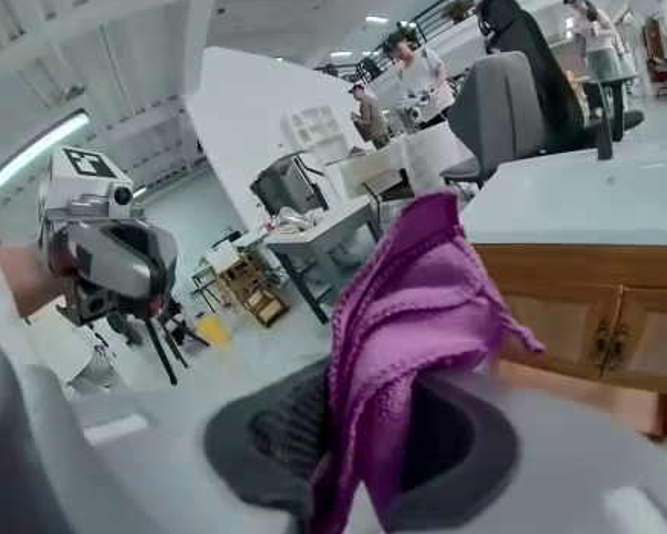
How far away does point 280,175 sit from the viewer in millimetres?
2496

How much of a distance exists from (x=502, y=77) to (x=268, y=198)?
2.682 meters

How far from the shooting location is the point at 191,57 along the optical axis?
1.599 metres

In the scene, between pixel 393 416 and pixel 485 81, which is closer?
pixel 393 416

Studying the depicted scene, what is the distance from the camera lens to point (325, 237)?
1108 millimetres

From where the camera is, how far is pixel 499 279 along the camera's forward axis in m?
0.472

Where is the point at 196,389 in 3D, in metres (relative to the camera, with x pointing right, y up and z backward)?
(-1.309, -1.172, -1.983)

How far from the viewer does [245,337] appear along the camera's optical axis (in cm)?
242.4

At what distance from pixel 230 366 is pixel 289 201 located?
1.832 meters

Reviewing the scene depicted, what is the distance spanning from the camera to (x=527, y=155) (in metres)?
0.812

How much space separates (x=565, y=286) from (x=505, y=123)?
78.7 centimetres

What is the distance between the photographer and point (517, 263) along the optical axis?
16.26 inches

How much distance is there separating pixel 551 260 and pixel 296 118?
4.349m

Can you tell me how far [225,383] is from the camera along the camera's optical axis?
1898mm

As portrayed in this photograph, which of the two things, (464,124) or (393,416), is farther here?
(464,124)

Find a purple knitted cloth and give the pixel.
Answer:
[404,340]

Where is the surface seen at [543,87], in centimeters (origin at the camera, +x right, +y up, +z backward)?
(101.8, 86.6, -65.0)
